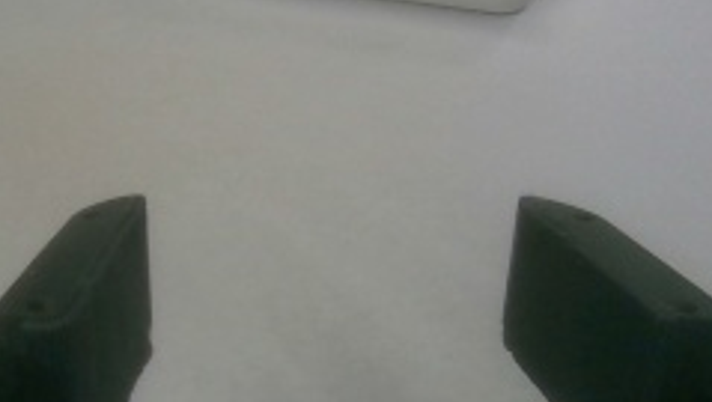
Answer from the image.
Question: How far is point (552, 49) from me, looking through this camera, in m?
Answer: 0.263

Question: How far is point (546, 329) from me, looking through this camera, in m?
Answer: 0.093

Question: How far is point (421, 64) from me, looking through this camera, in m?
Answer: 0.258

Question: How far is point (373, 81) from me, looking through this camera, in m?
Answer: 0.252

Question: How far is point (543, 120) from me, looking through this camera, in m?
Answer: 0.239

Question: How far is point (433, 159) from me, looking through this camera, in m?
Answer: 0.228

